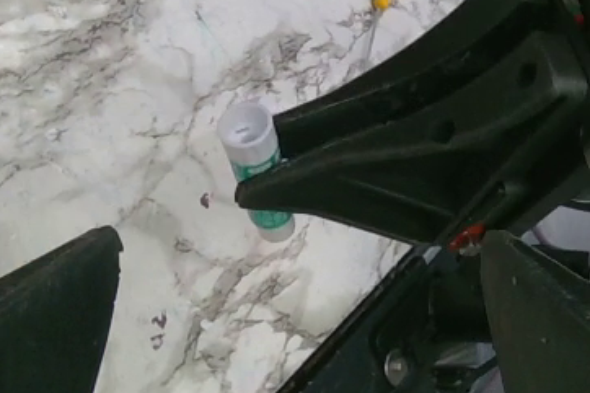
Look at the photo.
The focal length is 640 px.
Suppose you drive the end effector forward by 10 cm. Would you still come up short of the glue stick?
Nope.
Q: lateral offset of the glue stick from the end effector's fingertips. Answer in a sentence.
That's 2.1 cm left.
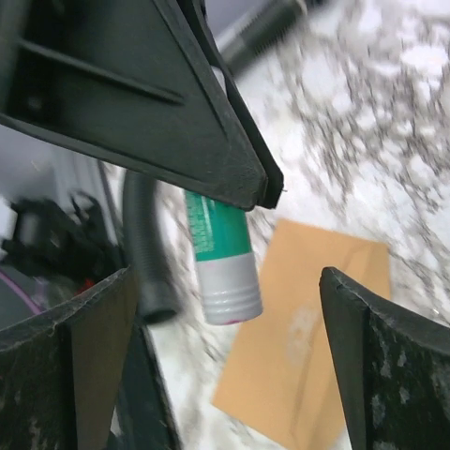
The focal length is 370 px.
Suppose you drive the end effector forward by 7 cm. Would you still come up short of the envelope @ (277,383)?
Nope.
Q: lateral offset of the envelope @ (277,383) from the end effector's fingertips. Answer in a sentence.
That's 4.3 cm right.
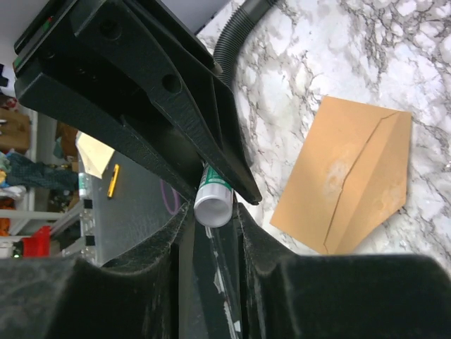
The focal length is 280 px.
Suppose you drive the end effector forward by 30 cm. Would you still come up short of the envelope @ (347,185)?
Nope.
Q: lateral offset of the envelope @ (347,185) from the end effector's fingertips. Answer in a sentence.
That's 17.4 cm right.
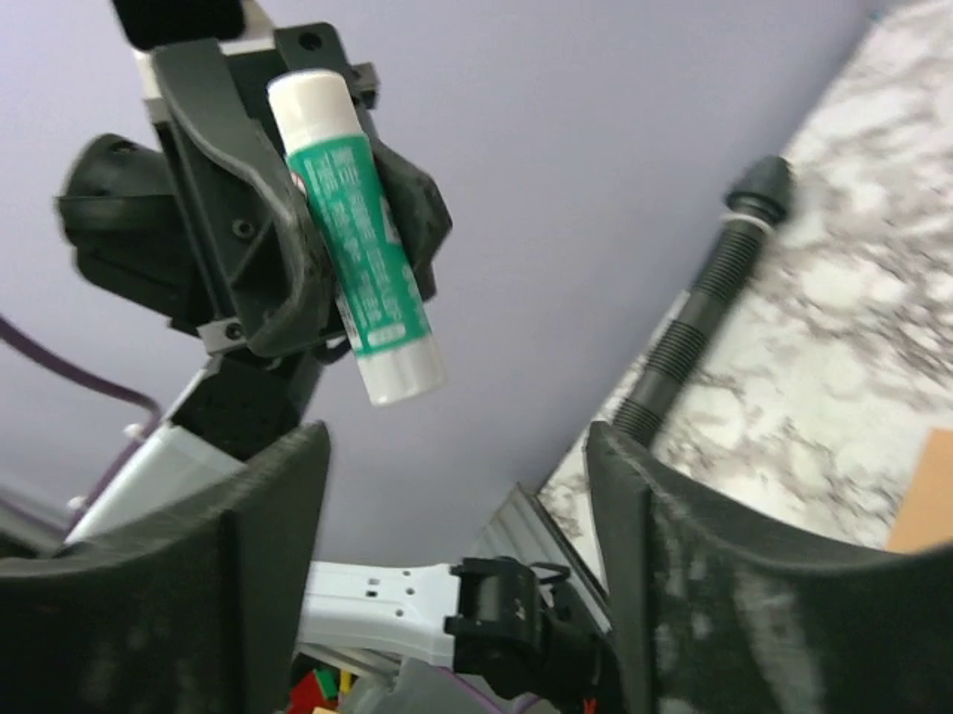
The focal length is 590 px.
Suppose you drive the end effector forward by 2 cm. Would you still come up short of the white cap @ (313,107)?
Yep.
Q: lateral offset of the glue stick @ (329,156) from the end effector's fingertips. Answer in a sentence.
That's 2.6 cm left.
